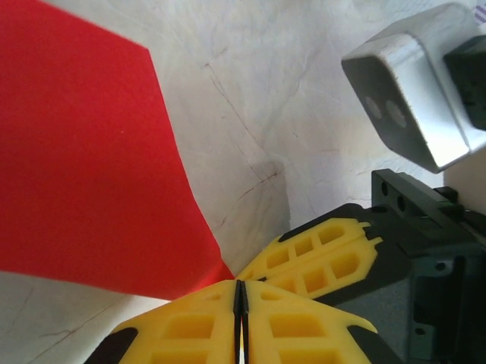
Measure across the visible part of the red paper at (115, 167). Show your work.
Actual size ≈ 7.3 cm
Endpoints: (115, 35), (115, 290)
Size in pixels = 290 - 35 = 255 px
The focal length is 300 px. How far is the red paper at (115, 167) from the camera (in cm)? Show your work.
Distance = focal length × actual size / size in pixels = 300 × 7.3 / 255 = 8.6 cm
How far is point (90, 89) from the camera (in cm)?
7.7
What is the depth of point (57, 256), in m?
0.077
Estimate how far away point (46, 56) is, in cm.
7.0
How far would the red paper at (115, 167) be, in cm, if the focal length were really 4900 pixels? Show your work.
Distance = focal length × actual size / size in pixels = 4900 × 7.3 / 255 = 140.3 cm
